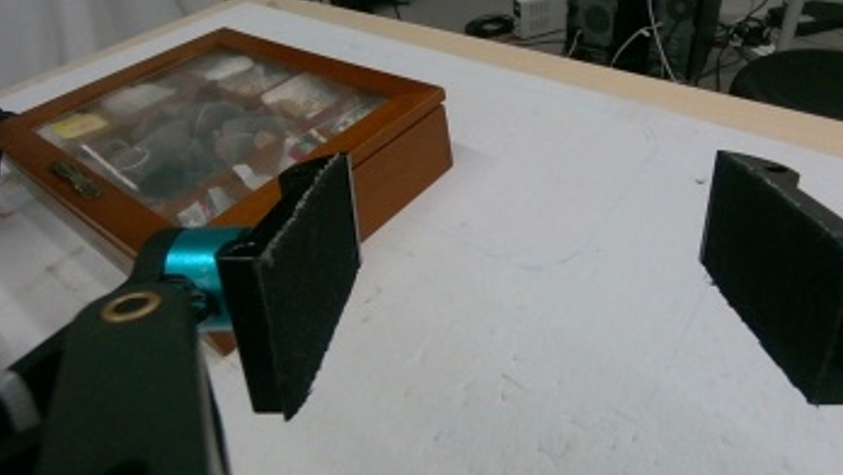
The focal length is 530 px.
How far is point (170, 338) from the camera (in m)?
0.062
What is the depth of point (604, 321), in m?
0.275
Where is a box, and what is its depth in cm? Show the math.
Location: (156, 149)
Edge pixels: (18, 169), (445, 112)
Span in pixels = √((445 − 18)² + (169 − 112)²) = 431 px
Physical span ≈ 27.1 cm
Depth = focal length × physical span / span in pixels = 530 × 27.1 / 431 = 33.3 cm
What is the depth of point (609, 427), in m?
0.233
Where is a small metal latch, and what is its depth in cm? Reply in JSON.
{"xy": [64, 168], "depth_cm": 31.6}
